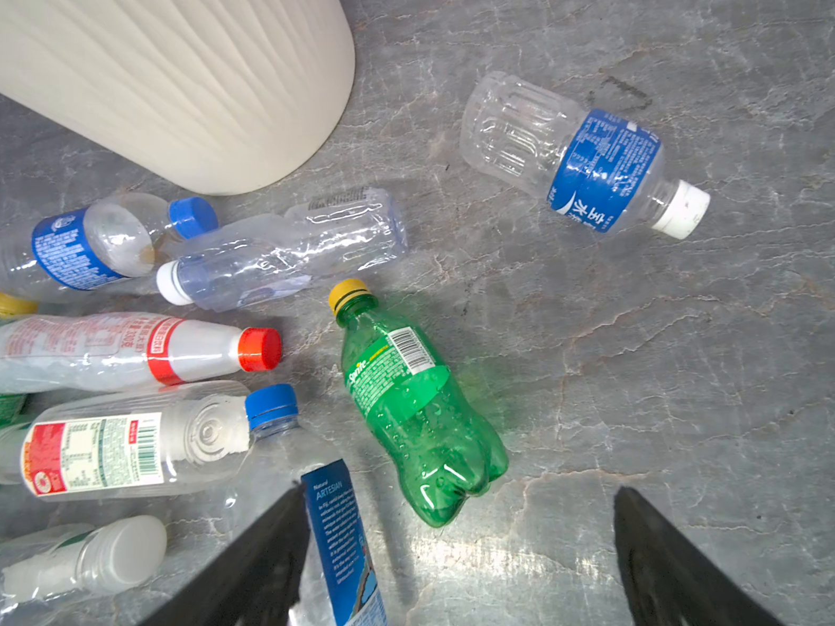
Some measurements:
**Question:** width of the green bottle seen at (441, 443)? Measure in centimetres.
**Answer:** I'd say 5.5cm.

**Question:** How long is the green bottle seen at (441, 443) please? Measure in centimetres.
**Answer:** About 15.7cm.

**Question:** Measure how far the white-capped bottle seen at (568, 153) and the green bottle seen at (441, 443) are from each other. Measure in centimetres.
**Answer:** roughly 17.7cm

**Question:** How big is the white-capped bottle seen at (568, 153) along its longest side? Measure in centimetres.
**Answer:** 16.2cm.

